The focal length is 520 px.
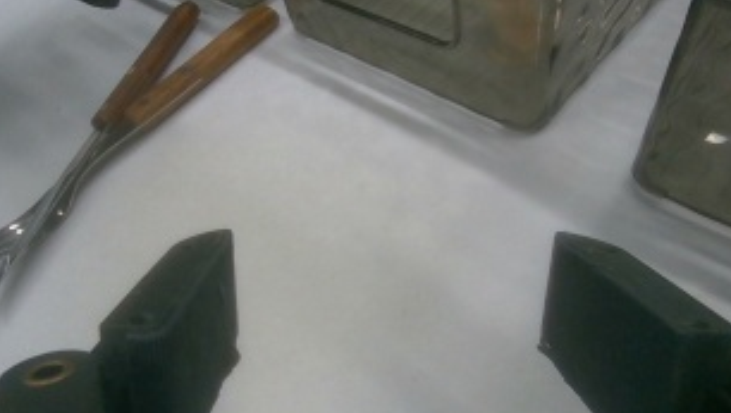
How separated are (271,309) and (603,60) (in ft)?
0.565

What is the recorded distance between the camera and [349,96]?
0.247 m

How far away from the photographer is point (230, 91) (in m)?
0.266

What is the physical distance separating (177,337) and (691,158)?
0.160m

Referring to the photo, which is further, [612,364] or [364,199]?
[364,199]

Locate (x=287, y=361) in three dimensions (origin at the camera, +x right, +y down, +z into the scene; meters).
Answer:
(-0.027, 0.054, 0.177)

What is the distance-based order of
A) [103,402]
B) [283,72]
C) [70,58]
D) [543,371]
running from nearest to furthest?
[103,402] < [543,371] < [283,72] < [70,58]

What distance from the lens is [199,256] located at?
8.5cm

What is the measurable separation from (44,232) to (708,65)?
0.260 metres

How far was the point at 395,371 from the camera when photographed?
0.168 m

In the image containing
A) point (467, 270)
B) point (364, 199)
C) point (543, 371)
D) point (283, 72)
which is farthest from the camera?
point (283, 72)

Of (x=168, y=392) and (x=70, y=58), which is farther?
(x=70, y=58)

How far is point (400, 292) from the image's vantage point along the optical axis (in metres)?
0.184

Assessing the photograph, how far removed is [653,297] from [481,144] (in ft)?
0.478

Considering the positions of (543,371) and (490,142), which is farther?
(490,142)

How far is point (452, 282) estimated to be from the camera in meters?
0.182

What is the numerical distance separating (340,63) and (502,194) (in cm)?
11.2

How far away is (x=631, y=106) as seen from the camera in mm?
212

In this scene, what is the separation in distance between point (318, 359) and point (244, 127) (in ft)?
0.405

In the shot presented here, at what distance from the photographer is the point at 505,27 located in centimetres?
17.7

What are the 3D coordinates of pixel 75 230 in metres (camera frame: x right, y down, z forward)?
(-0.133, 0.011, 0.232)

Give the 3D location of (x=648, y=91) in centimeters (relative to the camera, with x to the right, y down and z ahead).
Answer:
(11.3, -4.6, 21.4)

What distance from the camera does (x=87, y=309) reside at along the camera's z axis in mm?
205
